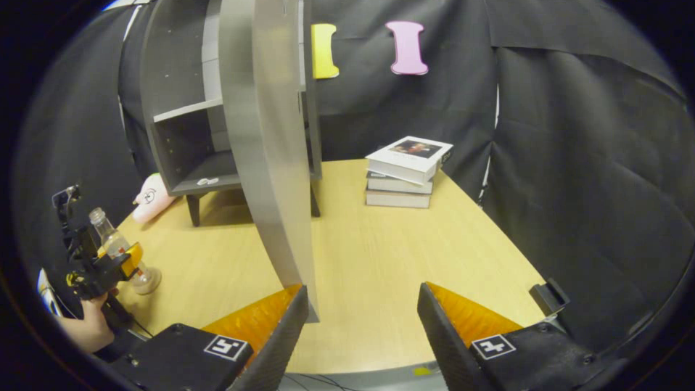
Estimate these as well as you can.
camera range to the spot at (400, 330): 267 mm.
the spot at (335, 217) depth estimate: 513 mm.
depth of the spot at (366, 115): 748 mm.
distance camera to the spot at (265, 311): 109 mm.
the spot at (521, 182) compared to the spot at (331, 328), nearer: The spot at (331, 328).
the spot at (429, 72) observed depth: 696 mm.
the spot at (335, 217) → the spot at (521, 182) length: 785 mm.
